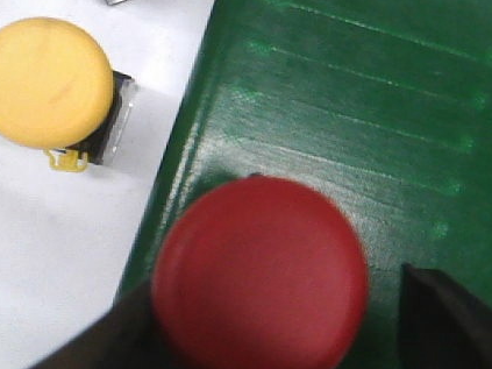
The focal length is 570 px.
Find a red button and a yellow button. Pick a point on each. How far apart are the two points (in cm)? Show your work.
Red button: pixel (259, 278), depth ~ 10.6 cm
Yellow button: pixel (45, 75), depth ~ 16.4 cm
Gap in the image plane ~ 8.0 cm
Depth gap = 16.4 - 10.6 = 5.8 cm
Distance = sqrt(gap in the image plane**2 + depth gap**2) = sqrt(8.0**2 + 5.8**2) = 9.9 cm
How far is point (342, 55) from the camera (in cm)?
18.4
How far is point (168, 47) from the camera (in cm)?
24.2
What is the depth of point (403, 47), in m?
0.187
